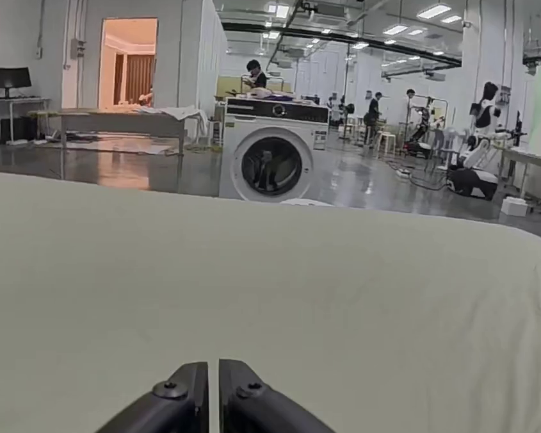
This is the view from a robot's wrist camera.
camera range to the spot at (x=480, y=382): 34.6 centimetres
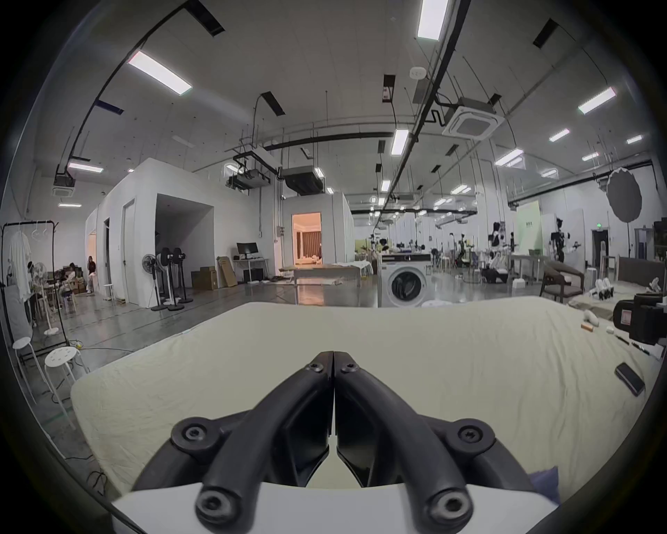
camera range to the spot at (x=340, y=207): 714.1 centimetres
